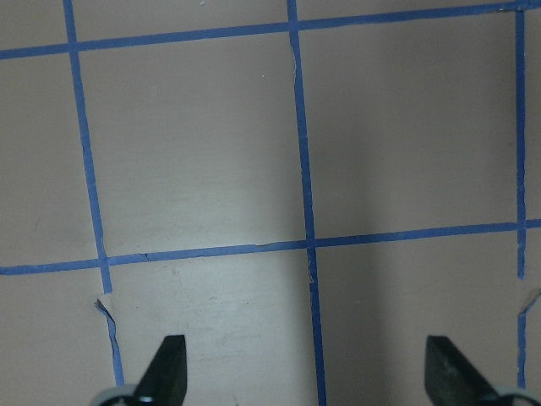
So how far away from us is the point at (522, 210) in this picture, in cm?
44.6 cm
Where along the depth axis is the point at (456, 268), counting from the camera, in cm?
45.5 cm
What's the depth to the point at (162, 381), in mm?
116 mm
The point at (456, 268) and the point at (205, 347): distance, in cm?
31.1 cm
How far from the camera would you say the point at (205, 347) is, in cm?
46.9 cm
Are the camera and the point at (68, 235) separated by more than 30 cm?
yes
